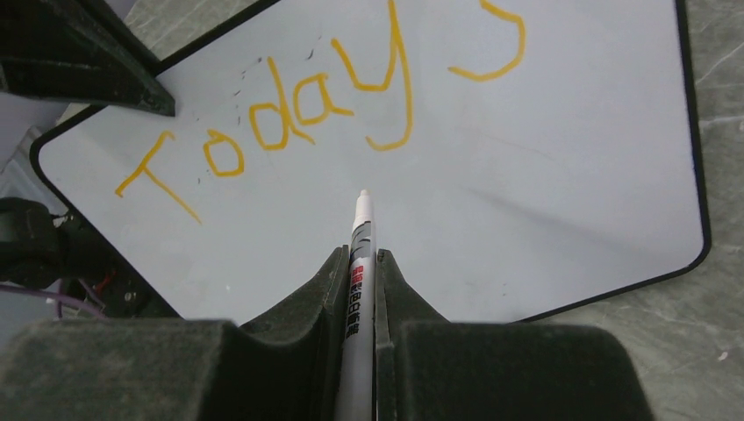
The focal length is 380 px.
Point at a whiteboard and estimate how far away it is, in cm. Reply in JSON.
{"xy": [518, 146], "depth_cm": 25.0}
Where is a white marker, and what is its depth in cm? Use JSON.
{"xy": [354, 385], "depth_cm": 8.4}
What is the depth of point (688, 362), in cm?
29.6
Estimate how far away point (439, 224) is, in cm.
28.5
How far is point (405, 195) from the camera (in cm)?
27.5
